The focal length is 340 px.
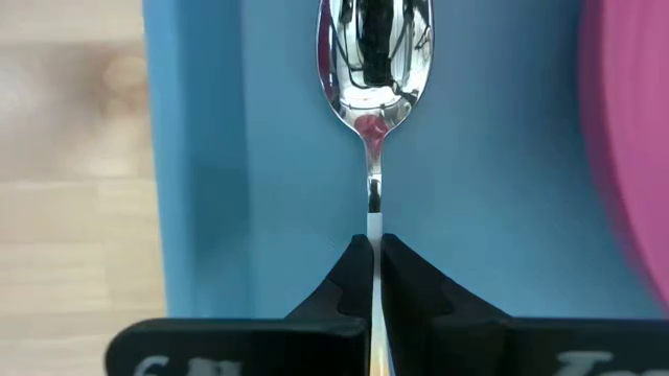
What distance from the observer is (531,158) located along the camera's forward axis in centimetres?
12.6

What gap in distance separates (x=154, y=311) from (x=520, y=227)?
15.4 centimetres

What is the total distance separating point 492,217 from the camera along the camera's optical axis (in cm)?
12.8

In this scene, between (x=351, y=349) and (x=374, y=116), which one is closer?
(x=351, y=349)

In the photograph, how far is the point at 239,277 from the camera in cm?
12.8

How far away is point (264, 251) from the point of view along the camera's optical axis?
12.8 centimetres

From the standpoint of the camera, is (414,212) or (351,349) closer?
(351,349)

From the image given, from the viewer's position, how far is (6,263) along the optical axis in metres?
0.141

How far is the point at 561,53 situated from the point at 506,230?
67mm

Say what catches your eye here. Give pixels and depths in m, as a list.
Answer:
- spoon (373, 63): 0.109 m

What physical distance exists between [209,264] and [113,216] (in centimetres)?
4.9

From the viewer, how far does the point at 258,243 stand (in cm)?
12.8

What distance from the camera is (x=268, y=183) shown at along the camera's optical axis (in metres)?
0.126

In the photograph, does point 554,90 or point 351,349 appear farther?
point 554,90

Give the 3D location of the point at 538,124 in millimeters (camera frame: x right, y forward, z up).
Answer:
(74, 124, 25)

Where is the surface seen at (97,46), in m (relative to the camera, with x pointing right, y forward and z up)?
(-0.093, 0.129, 0.056)

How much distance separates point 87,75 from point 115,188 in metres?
0.045

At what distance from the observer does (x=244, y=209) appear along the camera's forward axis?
12.6cm
